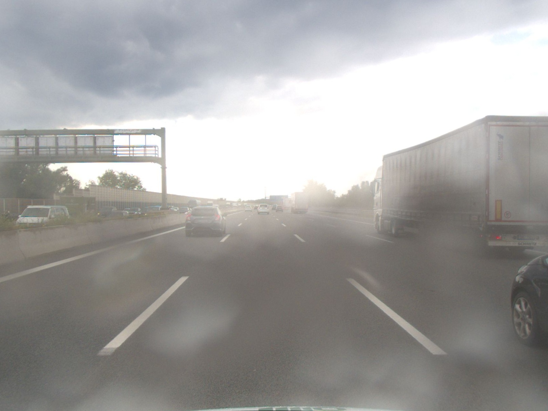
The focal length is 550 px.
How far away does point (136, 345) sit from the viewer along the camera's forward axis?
6012 mm

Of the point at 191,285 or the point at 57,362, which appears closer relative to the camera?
the point at 57,362

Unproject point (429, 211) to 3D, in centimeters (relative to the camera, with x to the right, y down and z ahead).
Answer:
(605, 24, 2152)

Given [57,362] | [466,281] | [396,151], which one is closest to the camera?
[57,362]

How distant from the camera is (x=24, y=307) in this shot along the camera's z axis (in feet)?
26.7

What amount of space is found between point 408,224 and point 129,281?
17.0 metres

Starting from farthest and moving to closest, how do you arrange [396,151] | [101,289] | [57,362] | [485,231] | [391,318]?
[396,151], [485,231], [101,289], [391,318], [57,362]

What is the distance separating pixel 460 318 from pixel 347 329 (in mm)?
1683

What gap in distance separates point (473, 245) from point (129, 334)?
13.5 meters

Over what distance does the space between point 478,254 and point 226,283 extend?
9729mm

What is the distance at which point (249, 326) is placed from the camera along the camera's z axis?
6998 mm

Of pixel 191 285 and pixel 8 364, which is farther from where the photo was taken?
pixel 191 285

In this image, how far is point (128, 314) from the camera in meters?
7.77

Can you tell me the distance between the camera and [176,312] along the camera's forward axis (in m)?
7.90

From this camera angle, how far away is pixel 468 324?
719cm

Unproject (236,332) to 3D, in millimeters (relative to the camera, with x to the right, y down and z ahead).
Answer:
(-450, 1450, 6657)

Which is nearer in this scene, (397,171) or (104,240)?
(104,240)

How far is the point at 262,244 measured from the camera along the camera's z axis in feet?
69.9

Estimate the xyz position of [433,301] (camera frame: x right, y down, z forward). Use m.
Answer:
(2.57, 1.48, 8.95)

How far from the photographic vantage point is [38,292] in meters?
9.78

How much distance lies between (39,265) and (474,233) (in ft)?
41.3

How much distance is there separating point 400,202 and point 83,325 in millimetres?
20903

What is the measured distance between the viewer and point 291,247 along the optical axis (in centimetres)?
1997
